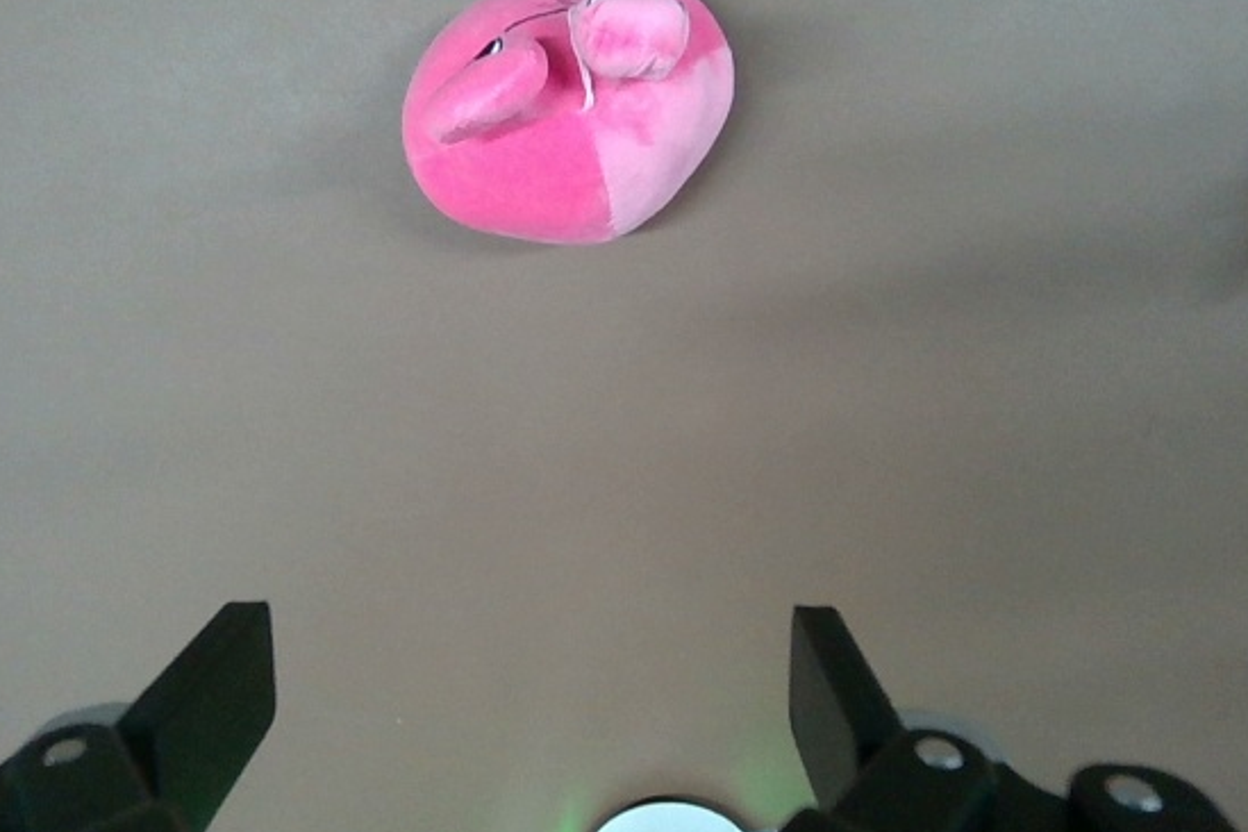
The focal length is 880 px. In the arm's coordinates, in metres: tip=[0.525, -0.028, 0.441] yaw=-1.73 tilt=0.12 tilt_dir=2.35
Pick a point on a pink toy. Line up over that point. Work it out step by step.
Pink toy: pixel (539, 162)
Where the gripper would land: (616, 312)
Gap right in the picture ≈ -0.029 m
Gap up in the picture ≈ 0.094 m
Picture right, in the arm's axes = (cos(yaw), sin(yaw)) = (cos(-1.73), sin(-1.73)) = (-0.159, -0.987)
Picture up, in the arm's axes = (-sin(yaw), cos(yaw)) = (0.987, -0.159)
Move = gap right × picture right + gap up × picture up = -0.029 × (-0.159, -0.987) + 0.094 × (0.987, -0.159) = (0.097, 0.014) m
Target = tip + move = (0.525, -0.028) + (0.097, 0.014) = (0.622, -0.014) m
Length of the move = √(0.097² + 0.014²) = 0.098 m
Lined up to begin with (within 0.02 m)? 0.098 ≥ 0.02, so no
